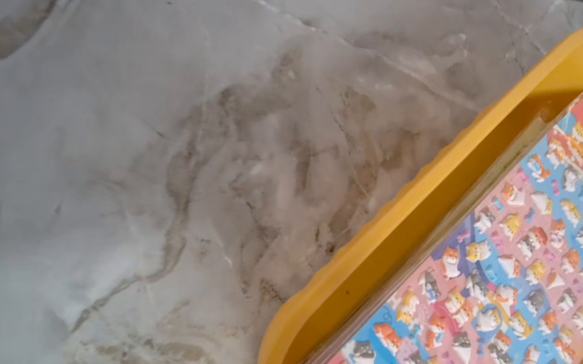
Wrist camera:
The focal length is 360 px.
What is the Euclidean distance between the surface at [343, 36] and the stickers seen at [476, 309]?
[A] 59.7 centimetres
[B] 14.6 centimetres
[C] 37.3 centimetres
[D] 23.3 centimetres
B
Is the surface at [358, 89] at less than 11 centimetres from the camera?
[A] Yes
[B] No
B
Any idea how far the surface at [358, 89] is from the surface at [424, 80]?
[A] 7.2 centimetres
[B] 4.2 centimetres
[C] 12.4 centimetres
B
